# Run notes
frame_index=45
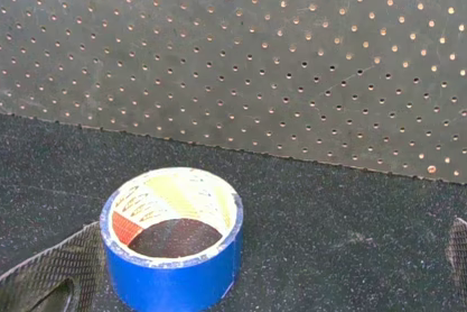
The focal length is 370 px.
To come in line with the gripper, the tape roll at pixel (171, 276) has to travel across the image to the right.
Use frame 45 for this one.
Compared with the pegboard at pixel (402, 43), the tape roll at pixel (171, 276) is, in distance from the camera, closer.
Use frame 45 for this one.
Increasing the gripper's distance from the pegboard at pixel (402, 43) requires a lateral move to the left.
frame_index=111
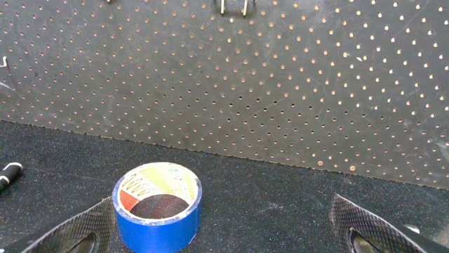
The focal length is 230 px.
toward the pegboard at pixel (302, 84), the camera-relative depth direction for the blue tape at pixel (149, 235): farther
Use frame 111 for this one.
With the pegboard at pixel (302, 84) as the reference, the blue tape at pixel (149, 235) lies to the left in the picture.
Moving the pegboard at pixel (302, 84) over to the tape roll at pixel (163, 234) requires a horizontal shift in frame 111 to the left.
